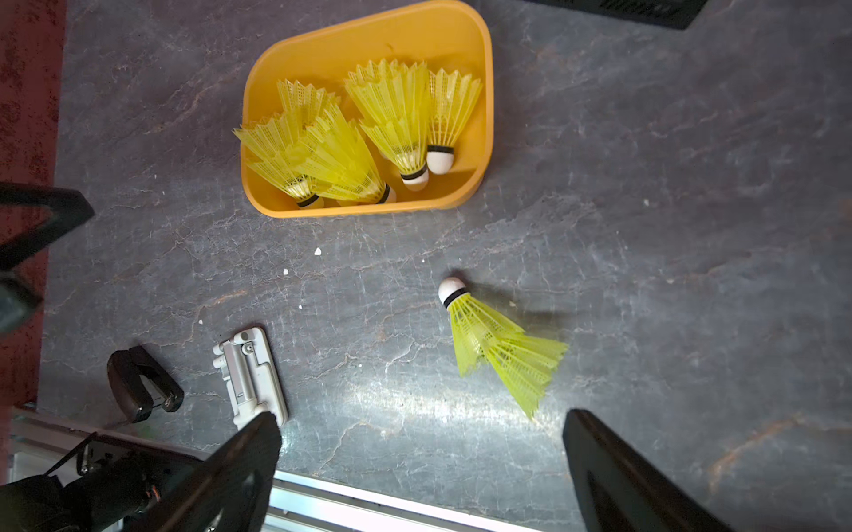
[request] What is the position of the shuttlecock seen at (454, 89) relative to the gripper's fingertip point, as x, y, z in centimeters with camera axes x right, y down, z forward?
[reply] (2.8, -18.6, 15.9)
